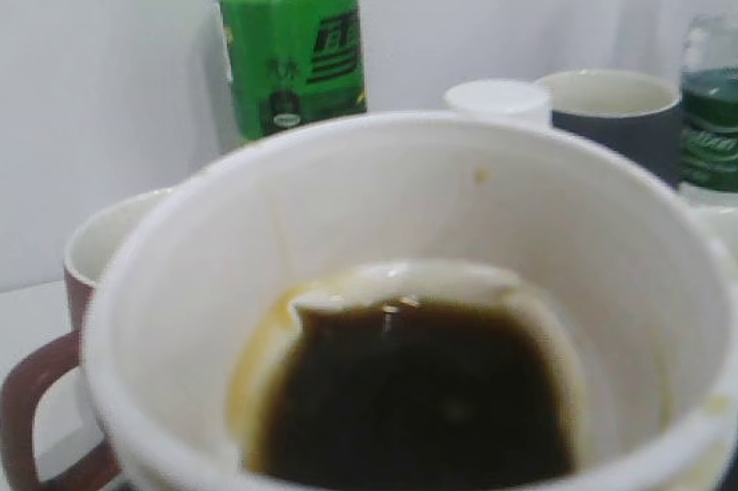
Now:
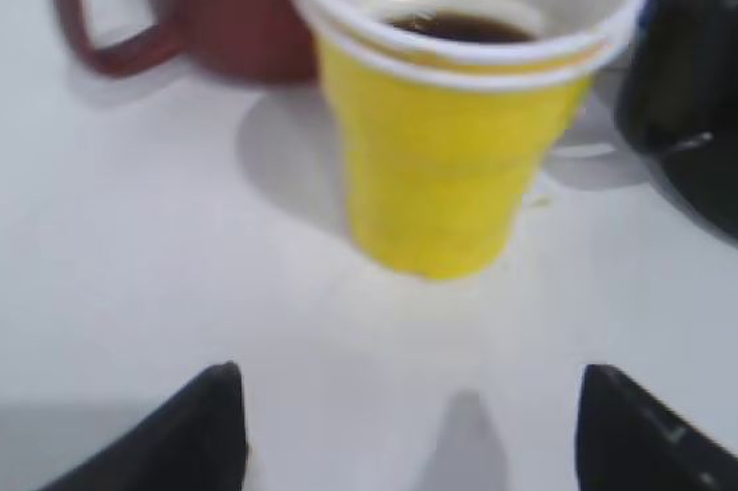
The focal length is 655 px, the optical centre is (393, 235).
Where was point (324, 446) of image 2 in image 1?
out of view
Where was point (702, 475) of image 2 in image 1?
on the gripper
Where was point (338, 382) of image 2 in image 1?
out of view
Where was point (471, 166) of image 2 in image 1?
out of view
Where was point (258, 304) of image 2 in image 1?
out of view
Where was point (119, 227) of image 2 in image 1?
out of view
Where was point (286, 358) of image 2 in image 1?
out of view
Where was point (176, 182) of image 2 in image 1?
out of view
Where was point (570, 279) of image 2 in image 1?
out of view
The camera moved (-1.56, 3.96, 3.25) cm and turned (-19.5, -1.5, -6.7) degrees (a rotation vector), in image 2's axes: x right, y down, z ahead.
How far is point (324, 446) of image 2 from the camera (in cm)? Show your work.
Same point in image 1: out of view, so can't triangulate
Depth ≈ 14.7 cm
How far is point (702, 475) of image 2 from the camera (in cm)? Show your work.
Same point in image 1: it moves with the camera, so can't triangulate
Depth ≈ 8.1 cm
